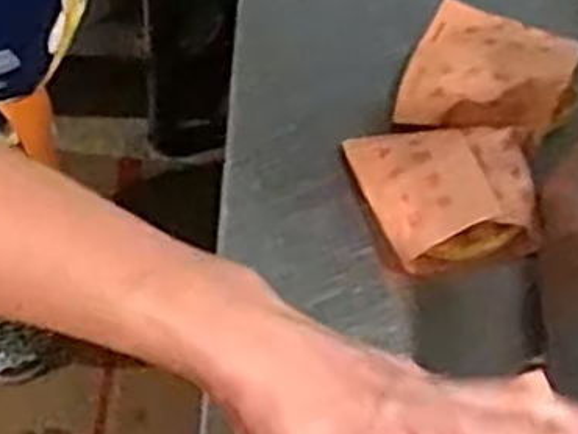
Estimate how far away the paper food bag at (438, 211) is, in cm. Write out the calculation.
Opposite edges: (354, 186), (535, 187)
Actual size: about 12.6 cm
Size in pixels = sqrt((535 - 354)^2 + (187 - 186)^2) = 181 px
Focal length: about 1010 px
Depth = focal length * actual size / size in pixels = 1010 * 12.6 / 181 = 70.3 cm
